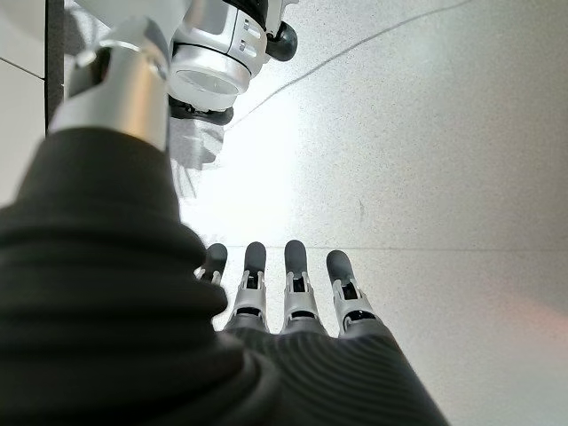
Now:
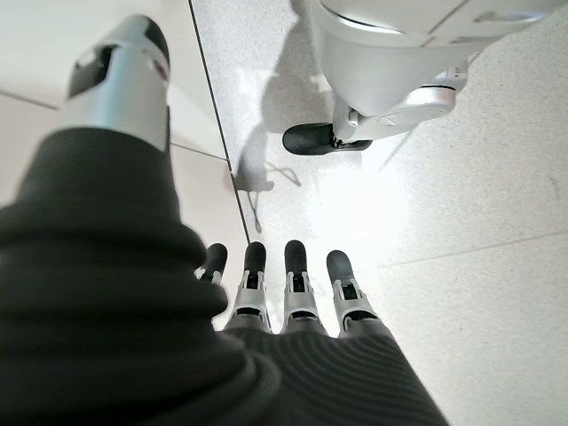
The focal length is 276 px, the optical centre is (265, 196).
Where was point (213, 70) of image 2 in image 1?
out of view
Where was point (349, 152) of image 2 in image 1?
[208, 123]
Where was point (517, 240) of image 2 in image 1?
[322, 247]
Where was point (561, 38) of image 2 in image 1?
[403, 90]
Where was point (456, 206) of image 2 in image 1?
[285, 206]
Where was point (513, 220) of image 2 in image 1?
[324, 230]
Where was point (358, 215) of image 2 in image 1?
[197, 192]
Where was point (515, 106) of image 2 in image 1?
[352, 135]
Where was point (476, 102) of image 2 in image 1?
[325, 120]
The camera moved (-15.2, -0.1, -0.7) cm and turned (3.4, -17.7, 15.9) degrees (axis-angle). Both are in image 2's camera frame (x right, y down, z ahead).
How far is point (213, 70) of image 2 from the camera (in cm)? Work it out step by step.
In image 1: out of view, so can't triangulate
Depth by eye ≈ 60.3 cm
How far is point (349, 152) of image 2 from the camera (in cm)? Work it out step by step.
In image 1: (208, 123)
Lens distortion: small
Without the rotation = (208, 123) rotated by (-3.4, 17.7, -15.9) degrees = (278, 148)
Shift in x = 278 - 349 = -71 px
Pixels from centre = 278 - 265 = 13 px
Depth = (focal length × move right - pixels from centre × move ahead) / shift = (276 × (-15.2) - 13 × (-0.7)) / (-71) = (-4195.2 - (-9.1)) / (-71) = -4186.1 / (-71) = 59.0 cm
